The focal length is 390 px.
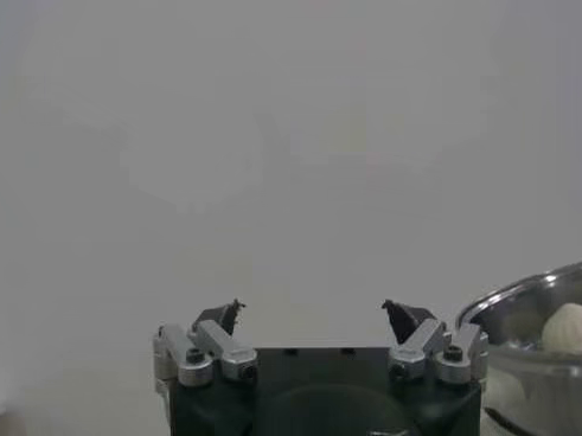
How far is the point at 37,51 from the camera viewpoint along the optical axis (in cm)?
61.0

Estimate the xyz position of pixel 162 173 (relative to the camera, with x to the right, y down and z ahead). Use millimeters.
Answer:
(-201, -70, 612)

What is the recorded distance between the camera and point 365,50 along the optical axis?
61.3 cm

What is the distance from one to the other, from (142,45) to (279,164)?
0.283 m

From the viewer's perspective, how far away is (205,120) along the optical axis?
61.1 centimetres

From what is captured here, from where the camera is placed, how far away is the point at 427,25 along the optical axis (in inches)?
24.29

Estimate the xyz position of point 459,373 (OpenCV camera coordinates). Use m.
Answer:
(0.069, 0.063, 0.157)

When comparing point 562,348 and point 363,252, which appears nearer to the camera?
point 562,348

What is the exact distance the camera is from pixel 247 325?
609 mm

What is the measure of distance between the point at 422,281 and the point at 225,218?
324 mm

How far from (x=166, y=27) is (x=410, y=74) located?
391mm

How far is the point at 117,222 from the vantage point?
0.613 meters

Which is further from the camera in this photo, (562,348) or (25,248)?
(25,248)

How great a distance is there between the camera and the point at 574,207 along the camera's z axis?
0.621 metres

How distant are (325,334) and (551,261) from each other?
0.380 m

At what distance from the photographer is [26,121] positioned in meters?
0.613

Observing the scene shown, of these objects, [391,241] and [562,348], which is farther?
[391,241]

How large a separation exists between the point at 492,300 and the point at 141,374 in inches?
20.32

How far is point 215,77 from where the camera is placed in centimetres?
61.1

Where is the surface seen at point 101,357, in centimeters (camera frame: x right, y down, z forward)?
(-29.8, 21.9, 60.9)

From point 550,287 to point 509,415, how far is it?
8.77 inches
